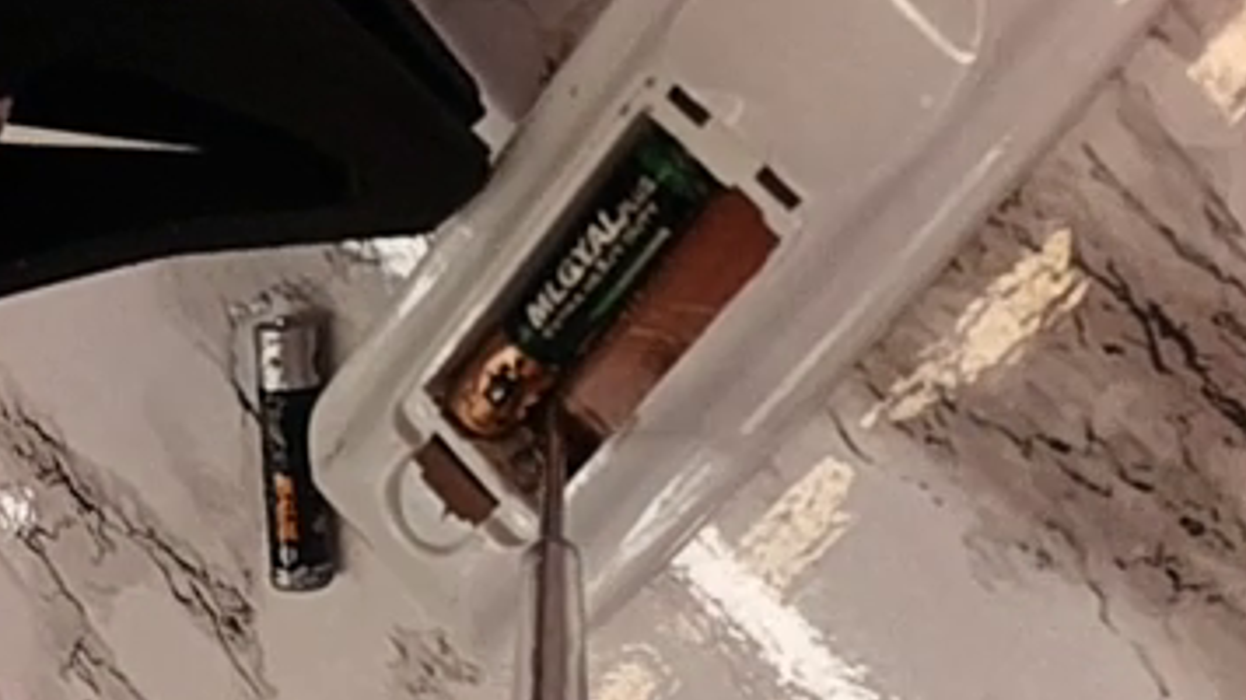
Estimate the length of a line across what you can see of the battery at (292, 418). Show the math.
Physical size ≈ 4.2 cm
Edges: (287, 317), (303, 589)
Size in the image = √((303 − 287)² + (589 − 317)²) = 272 px
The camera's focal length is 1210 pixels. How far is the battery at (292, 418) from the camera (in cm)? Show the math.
Distance = focal length × physical size ÷ size in the image = 1210 × 4.2 ÷ 272 = 18.7 cm
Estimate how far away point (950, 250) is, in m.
0.125
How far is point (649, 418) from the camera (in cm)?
13.6
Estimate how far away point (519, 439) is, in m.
0.146
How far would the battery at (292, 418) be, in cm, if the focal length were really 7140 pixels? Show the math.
Distance = focal length × physical size ÷ size in the image = 7140 × 4.2 ÷ 272 = 110.2 cm
